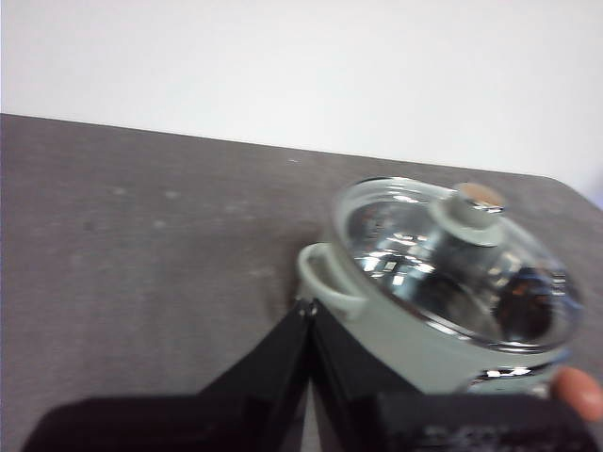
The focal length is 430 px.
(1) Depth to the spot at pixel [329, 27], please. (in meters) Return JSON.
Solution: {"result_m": 0.714}
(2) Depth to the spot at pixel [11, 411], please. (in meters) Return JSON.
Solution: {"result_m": 0.312}
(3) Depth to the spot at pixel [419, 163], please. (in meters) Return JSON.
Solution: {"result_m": 0.938}
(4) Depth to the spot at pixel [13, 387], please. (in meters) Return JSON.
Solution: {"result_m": 0.326}
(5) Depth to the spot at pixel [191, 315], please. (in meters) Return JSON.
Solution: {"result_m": 0.428}
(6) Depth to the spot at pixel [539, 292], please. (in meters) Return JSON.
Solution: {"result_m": 0.427}
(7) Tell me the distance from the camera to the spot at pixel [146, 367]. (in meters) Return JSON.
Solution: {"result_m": 0.369}
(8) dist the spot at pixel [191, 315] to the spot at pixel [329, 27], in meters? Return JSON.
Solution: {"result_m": 0.530}
